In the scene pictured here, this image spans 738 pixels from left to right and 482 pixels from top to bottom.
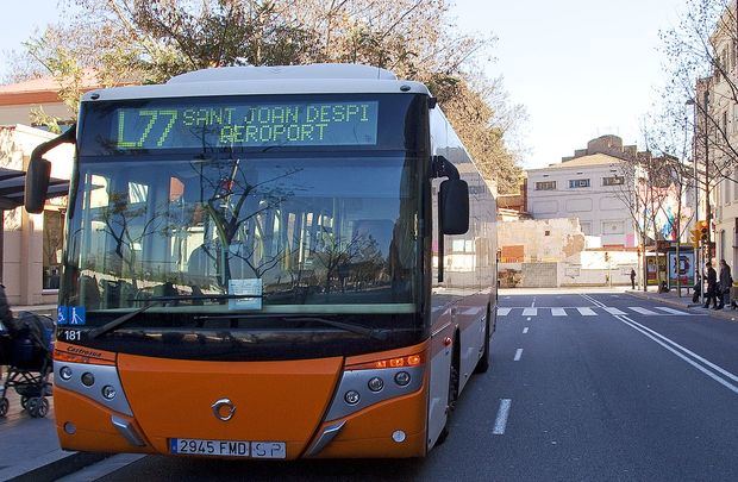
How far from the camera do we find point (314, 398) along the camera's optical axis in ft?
17.0

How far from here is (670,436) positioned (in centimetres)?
788

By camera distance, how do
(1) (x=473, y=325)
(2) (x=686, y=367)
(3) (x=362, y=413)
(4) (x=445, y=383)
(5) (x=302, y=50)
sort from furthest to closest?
(5) (x=302, y=50), (2) (x=686, y=367), (1) (x=473, y=325), (4) (x=445, y=383), (3) (x=362, y=413)

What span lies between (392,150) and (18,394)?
588 centimetres

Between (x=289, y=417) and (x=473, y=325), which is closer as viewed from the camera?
(x=289, y=417)

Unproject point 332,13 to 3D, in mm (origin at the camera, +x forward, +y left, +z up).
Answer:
(20672, 948, 5936)

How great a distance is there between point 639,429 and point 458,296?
2454mm

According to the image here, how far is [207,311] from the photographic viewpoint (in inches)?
208

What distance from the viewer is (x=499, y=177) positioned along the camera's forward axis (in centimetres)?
5738

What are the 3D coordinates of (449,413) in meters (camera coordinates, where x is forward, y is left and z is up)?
(7.64, -0.78, -1.67)

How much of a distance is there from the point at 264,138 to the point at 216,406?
186cm

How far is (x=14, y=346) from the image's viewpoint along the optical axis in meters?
7.75

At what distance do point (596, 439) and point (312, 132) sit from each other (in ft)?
14.3

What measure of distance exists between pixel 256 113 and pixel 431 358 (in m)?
2.14

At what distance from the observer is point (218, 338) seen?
5.25m

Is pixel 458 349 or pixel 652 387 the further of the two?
pixel 652 387

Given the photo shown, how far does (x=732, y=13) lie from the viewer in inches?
1017

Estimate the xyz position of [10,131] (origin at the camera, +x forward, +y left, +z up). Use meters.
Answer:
(19.36, 8.78, 2.68)

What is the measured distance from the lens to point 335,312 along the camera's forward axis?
5246 mm

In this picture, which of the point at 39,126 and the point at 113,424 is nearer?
the point at 113,424

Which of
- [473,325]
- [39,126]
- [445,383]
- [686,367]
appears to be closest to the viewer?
[445,383]

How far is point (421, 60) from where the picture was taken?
984 inches

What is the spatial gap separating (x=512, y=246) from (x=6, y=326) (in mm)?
68589
